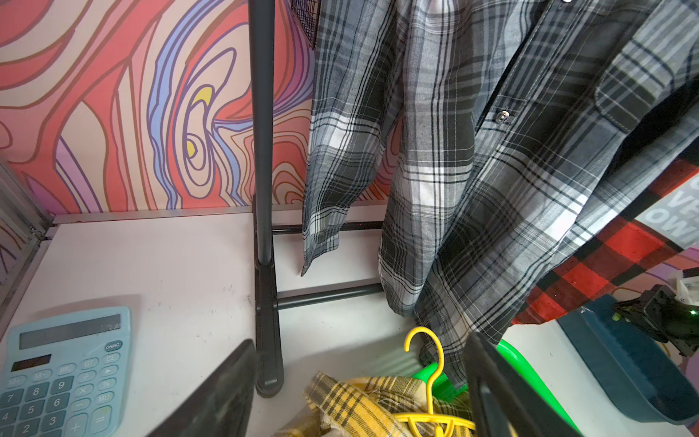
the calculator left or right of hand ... left
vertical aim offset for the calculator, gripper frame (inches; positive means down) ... 8.2
